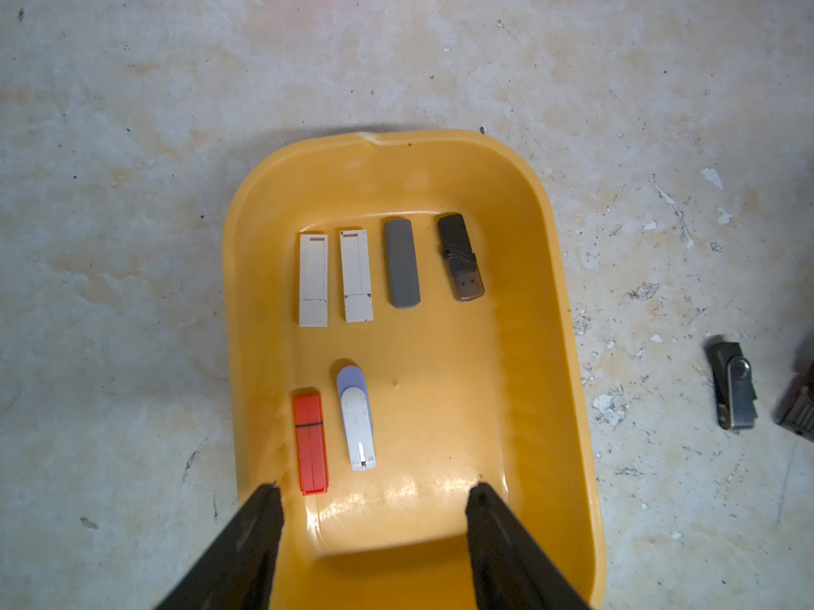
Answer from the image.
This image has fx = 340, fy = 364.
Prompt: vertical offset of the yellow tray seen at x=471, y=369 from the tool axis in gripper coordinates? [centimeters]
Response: The gripper should go 5 cm down.

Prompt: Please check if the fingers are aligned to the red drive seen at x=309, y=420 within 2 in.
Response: no

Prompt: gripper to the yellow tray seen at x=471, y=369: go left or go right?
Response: I'm going with right.

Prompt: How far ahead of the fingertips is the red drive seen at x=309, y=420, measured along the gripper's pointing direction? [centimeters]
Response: 10 cm.

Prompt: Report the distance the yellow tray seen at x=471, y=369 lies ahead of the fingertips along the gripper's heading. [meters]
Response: About 0.12 m, forward only.

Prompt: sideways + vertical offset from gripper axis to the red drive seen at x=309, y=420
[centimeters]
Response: Shift 4 cm left and 7 cm down.

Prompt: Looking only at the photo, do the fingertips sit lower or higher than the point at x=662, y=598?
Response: The fingertips are higher in the photo.

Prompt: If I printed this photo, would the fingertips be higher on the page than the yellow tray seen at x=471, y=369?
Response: No.

